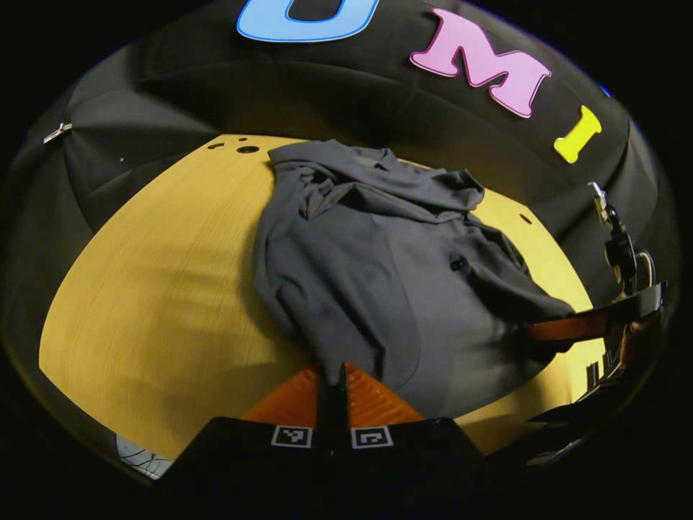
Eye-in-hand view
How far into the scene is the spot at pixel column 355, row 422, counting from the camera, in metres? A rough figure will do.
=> 0.08 metres.
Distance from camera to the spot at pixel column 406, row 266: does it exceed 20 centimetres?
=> Yep.
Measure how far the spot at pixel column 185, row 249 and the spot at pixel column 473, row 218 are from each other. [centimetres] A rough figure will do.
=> Just about 43 centimetres.
